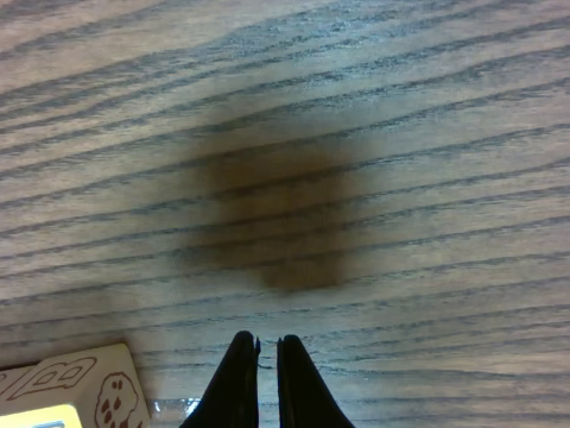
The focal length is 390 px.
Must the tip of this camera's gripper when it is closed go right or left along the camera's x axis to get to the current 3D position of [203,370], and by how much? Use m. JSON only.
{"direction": "left", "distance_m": 0.024}

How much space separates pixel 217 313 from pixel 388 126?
0.07 metres

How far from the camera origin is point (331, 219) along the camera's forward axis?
11.3 centimetres

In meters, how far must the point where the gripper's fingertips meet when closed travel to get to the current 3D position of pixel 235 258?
0.03

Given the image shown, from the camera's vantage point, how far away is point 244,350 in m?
0.08

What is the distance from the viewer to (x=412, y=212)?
0.11 m

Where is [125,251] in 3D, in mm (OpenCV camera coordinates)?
(-49, 11, 116)

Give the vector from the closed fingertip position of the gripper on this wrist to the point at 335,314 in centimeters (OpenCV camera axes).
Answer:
(1.7, -0.4, 2.2)

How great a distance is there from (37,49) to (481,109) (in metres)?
0.13

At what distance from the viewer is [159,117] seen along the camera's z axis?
110 mm

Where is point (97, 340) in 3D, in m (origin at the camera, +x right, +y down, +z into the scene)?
(-0.060, 0.040, 0.121)

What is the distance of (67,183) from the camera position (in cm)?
11.3

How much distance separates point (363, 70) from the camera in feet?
0.35

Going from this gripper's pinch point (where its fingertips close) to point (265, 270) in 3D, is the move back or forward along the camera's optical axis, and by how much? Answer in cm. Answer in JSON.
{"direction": "forward", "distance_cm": 2.1}

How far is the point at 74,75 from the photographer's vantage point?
0.356 ft

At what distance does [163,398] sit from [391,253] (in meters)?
0.09

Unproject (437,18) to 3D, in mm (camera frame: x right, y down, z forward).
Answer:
(41, -53, 103)

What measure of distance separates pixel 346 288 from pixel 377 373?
0.097 feet

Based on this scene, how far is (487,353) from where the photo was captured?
0.386 feet

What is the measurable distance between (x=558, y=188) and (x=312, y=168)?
7.0 centimetres

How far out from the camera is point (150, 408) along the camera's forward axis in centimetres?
12.4

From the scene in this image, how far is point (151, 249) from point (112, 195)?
2.0cm
